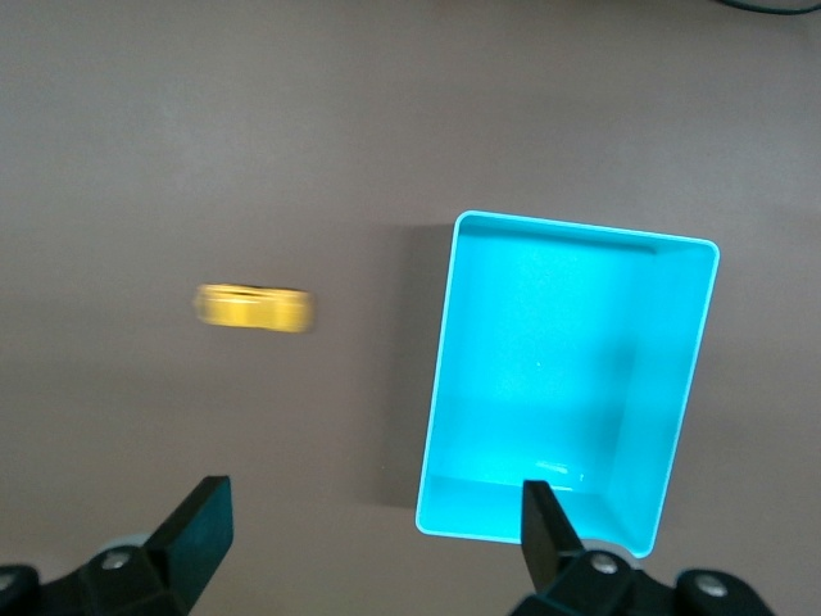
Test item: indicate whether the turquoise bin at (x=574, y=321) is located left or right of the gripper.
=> Hmm, right.
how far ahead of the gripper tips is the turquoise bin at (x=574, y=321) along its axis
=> Looks like 15.6 inches.
